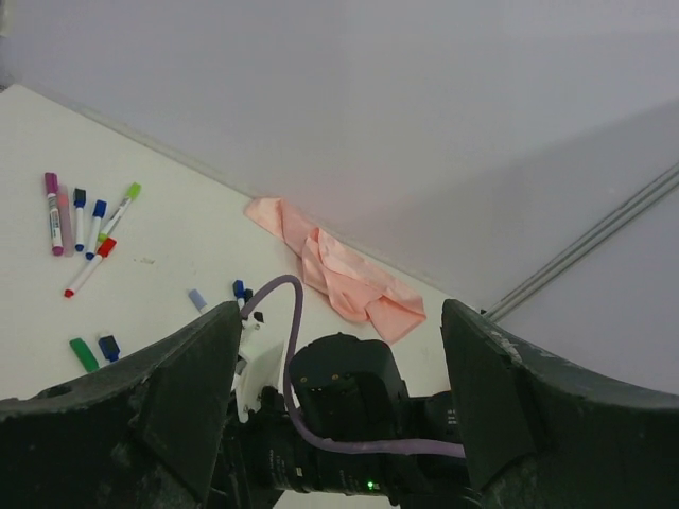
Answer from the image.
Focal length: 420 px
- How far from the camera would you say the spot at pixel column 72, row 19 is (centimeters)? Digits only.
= 59.7
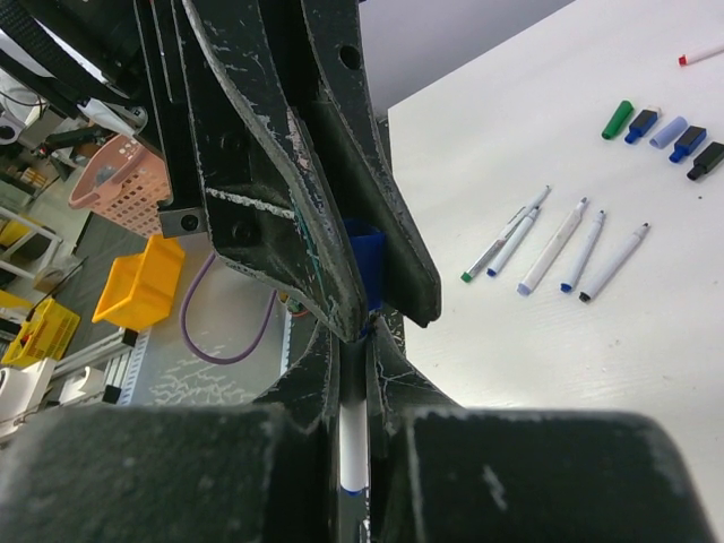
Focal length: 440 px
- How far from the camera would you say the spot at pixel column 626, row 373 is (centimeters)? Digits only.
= 33.3
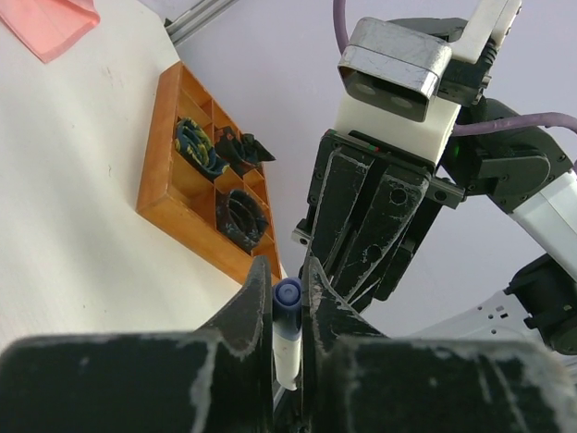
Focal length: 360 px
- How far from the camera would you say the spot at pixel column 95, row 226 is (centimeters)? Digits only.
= 35.9
